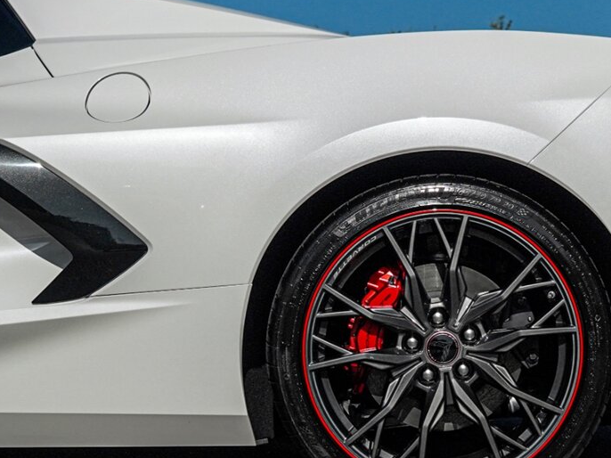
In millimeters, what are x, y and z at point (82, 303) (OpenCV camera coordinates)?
(-487, 162, 2200)

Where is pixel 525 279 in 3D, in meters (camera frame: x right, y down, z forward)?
(0.49, 0.11, 2.24)

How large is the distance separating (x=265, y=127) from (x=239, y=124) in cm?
6

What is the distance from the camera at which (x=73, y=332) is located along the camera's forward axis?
2.20 m

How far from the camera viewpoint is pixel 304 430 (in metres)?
2.20

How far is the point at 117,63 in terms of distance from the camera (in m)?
2.38

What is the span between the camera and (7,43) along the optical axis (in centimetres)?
247

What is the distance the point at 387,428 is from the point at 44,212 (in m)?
0.89

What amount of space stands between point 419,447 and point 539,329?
14.5 inches

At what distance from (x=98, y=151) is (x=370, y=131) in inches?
23.8

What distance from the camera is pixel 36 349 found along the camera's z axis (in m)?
2.20

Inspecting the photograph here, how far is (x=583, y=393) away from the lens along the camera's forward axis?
222 centimetres

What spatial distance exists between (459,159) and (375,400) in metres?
0.57

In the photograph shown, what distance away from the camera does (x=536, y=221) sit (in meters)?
2.23

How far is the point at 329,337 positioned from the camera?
2270 millimetres

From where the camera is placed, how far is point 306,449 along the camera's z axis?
2.21 metres

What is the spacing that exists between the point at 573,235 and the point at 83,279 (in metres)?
1.09

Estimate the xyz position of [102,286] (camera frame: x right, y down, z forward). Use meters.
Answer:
(-0.44, 0.13, 2.20)
